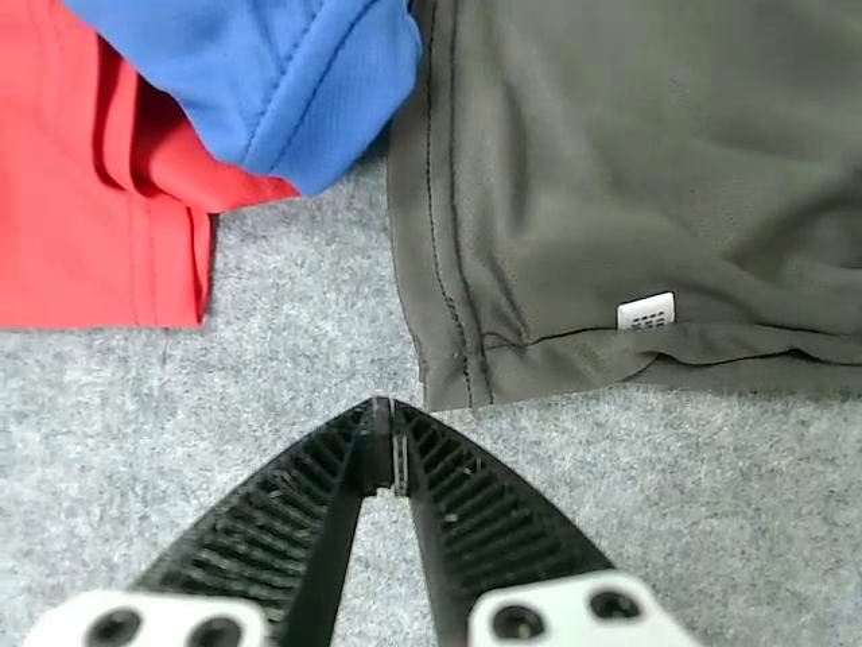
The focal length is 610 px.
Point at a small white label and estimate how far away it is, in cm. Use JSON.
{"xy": [647, 310], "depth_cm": 18.6}
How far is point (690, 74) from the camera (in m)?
0.181
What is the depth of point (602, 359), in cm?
18.8
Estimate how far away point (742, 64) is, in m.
0.180
